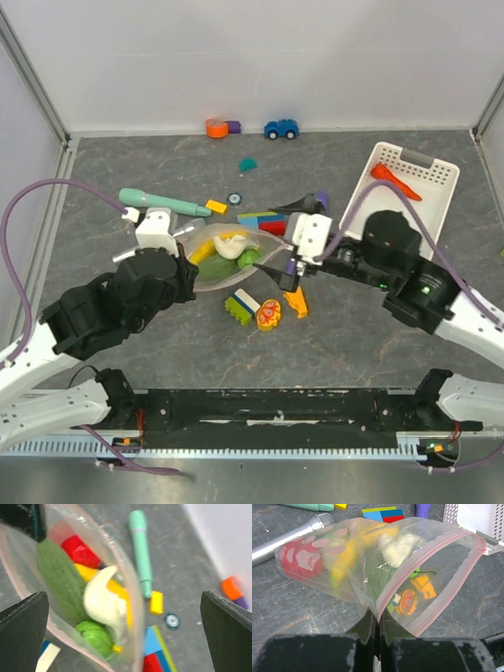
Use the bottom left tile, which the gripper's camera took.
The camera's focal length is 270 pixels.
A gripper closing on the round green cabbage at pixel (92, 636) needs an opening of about 2.7 centimetres.
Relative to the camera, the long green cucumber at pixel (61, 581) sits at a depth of 30.1 centimetres.
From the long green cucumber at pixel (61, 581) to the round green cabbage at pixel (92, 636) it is 7.3 centimetres.
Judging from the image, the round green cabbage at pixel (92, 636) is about 5.2 centimetres long.
